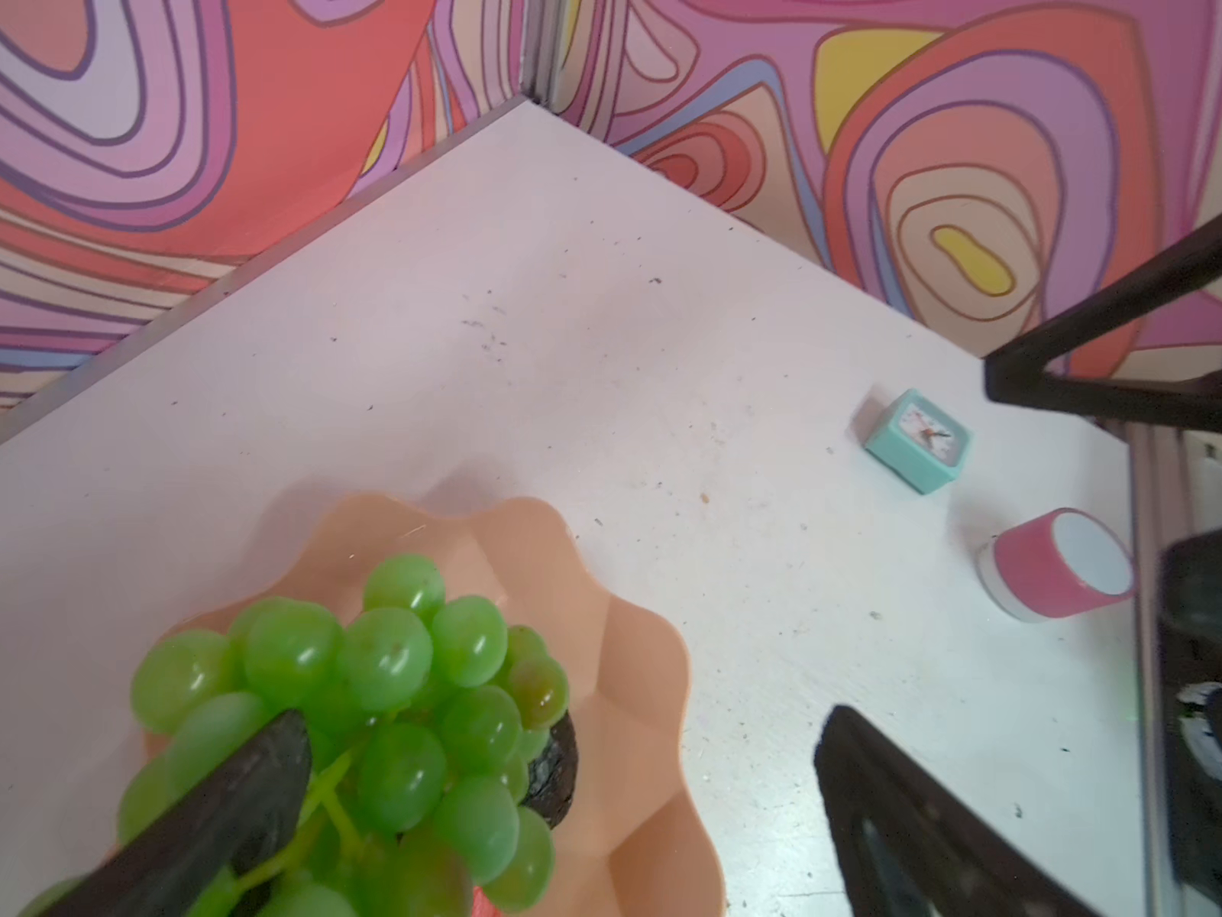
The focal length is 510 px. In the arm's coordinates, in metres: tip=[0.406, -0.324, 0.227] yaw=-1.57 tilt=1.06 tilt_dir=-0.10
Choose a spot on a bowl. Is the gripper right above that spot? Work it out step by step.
Bowl: pixel (635, 848)
Going straight down, the gripper lands at: (489, 790)
Error right in the picture ~ 0.068 m
Error up in the picture ~ -0.023 m
Picture right, in the arm's axes = (cos(yaw), sin(yaw)) = (cos(-1.57), sin(-1.57)) = (0.001, -1.000)
Picture up, in the arm's axes = (-sin(yaw), cos(yaw)) = (1.000, 0.001)
Move = error right * picture right + error up * picture up = 0.068 * (0.001, -1.000) + (-0.023) * (1.000, 0.001) = (-0.023, -0.068) m
Goal = tip + move = (0.406, -0.324) + (-0.023, -0.068) = (0.383, -0.392) m
Distance to move = sqrt((-0.023)**2 + (-0.068)**2) = 0.072 m
Lined up (within 0.02 m)? 0.072 >= 0.02, so no
